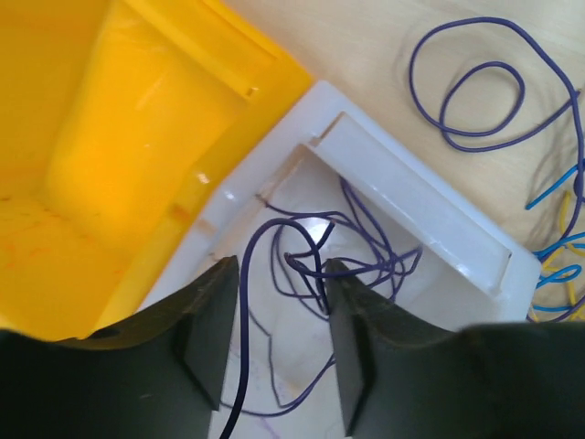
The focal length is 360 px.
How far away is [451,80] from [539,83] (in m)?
0.035

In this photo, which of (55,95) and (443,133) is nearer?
(443,133)

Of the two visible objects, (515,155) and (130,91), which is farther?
(130,91)

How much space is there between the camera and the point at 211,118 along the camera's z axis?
0.605ft

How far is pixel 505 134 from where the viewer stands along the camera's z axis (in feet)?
0.522

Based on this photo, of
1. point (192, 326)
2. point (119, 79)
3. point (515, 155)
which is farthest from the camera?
point (119, 79)

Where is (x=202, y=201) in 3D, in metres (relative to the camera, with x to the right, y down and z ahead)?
(-0.030, -0.008, 0.117)

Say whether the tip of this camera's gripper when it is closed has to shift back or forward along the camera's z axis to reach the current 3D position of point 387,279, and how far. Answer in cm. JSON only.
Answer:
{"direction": "forward", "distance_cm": 4.8}

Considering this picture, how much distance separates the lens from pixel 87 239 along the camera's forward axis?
9.03 inches

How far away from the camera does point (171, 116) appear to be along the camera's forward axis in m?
0.189

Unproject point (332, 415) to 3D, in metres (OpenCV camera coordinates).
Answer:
(0.026, 0.135, 0.251)

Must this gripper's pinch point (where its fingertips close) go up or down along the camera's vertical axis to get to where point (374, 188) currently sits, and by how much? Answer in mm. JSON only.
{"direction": "up", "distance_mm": 30}

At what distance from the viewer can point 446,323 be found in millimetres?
201

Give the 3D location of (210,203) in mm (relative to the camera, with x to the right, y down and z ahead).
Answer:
(-28, -7, 117)

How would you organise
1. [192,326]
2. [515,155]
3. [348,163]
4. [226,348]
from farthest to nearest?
[515,155]
[348,163]
[226,348]
[192,326]

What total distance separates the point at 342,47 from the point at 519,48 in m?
0.073

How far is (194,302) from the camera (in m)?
0.095

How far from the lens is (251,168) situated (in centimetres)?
12.0

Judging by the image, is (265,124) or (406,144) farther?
(406,144)

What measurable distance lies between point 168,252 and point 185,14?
0.292 ft

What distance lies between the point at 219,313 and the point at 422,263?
12.4cm

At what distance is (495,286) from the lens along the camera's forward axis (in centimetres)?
13.8

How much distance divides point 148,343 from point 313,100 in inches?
4.19

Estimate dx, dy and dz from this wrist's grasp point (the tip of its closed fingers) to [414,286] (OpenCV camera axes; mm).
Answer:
(72, 18, 47)

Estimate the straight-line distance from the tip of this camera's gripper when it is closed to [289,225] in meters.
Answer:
0.049

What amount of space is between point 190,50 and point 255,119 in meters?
0.039

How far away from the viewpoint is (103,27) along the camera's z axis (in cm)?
17.8
